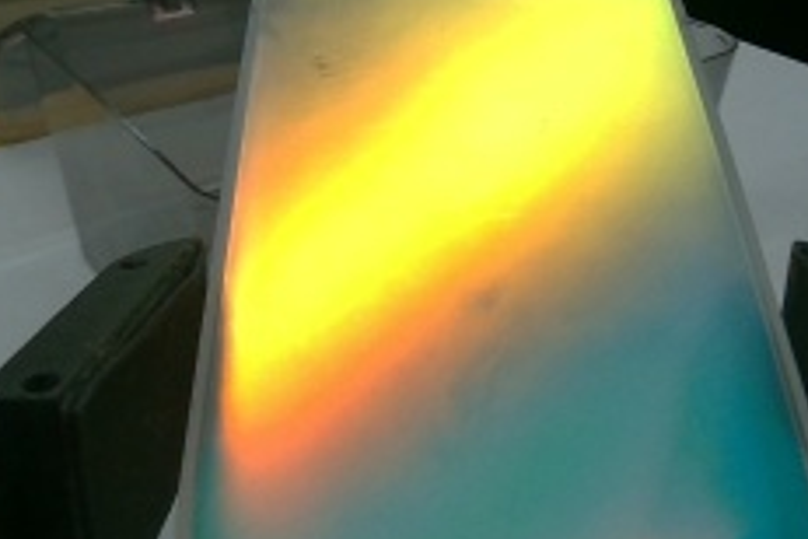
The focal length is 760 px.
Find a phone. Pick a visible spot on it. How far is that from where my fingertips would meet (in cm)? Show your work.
Where the fingertips would meet: pixel (482, 285), depth ≈ 11.2 cm
Phone: pixel (501, 442), depth ≈ 8.2 cm
Ahead = object depth − fingertip depth = 8.2 − 11.2 = -3.0 cm
Right of the fingertips ≈ -0.1 cm
Down from the fingertips ≈ 1.5 cm
Distance = √(ahead² + right² + down²) = √((-3.0)² + (-0.1)² + 1.5²) = 3.4 cm
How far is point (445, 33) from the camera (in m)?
0.13
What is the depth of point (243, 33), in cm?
34.1
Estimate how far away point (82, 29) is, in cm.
29.1
